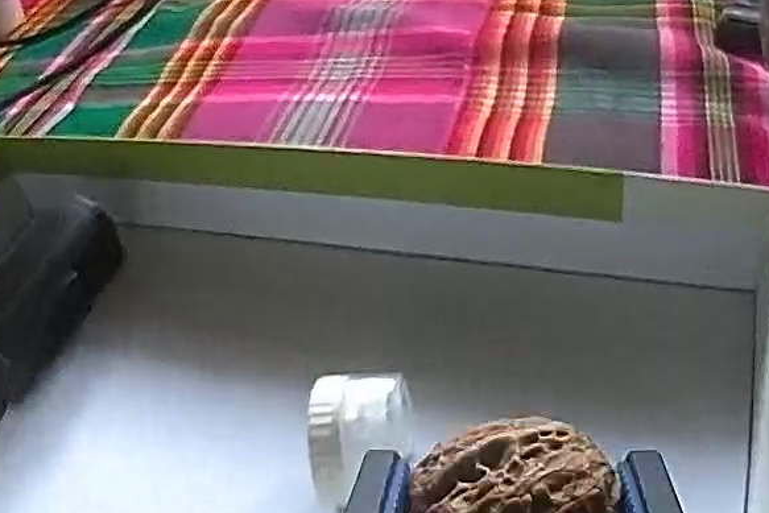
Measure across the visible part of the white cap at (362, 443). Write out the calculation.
True size ≈ 2.1 cm
Edges: (307, 443), (408, 443)
Apparent size = 408 − 307 = 101 px
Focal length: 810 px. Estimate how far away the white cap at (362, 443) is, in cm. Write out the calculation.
Distance from the camera = focal length × true size ÷ apparent size = 810 × 2.1 ÷ 101 = 16.8 cm
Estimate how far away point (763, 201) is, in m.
0.181
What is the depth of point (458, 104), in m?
0.271
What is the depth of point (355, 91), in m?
0.282
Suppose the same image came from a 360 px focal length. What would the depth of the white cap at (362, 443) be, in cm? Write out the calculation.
Distance from the camera = focal length × true size ÷ apparent size = 360 × 2.1 ÷ 101 = 7.5 cm
